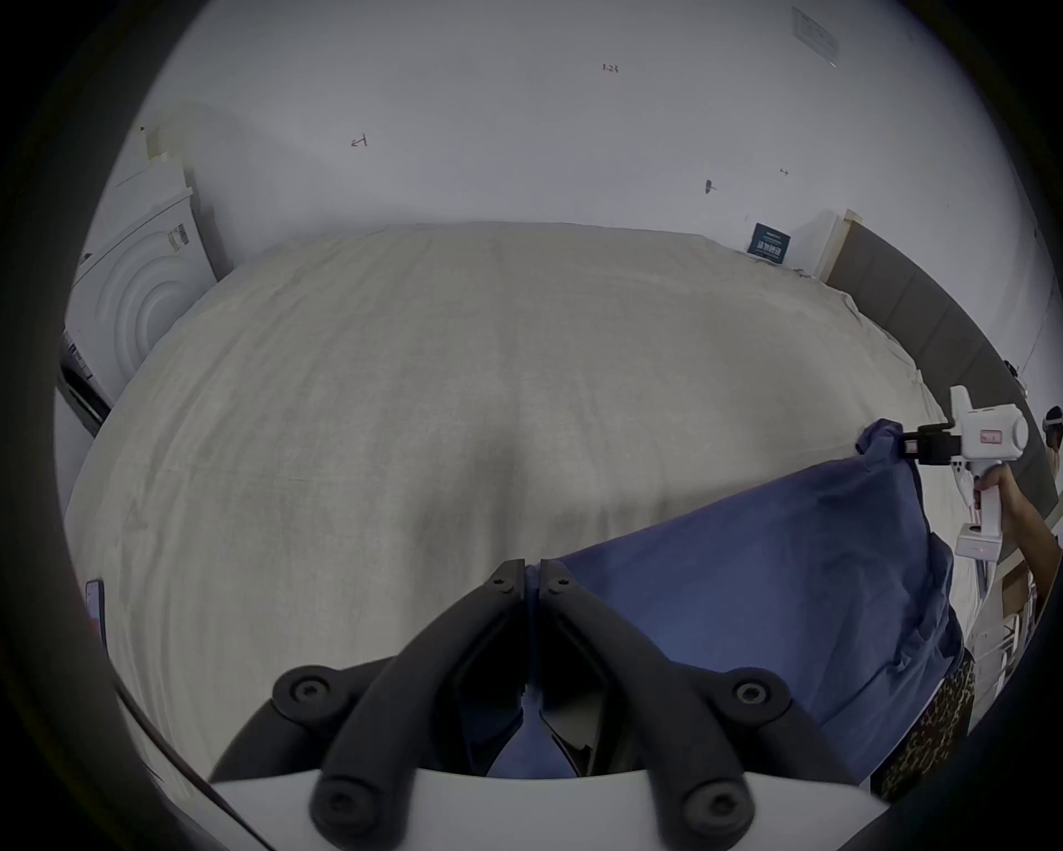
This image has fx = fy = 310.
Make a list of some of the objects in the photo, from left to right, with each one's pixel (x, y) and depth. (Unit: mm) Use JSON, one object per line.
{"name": "beige bed sheet", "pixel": [342, 438], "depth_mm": 240}
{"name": "dark blue box", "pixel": [766, 242], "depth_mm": 752}

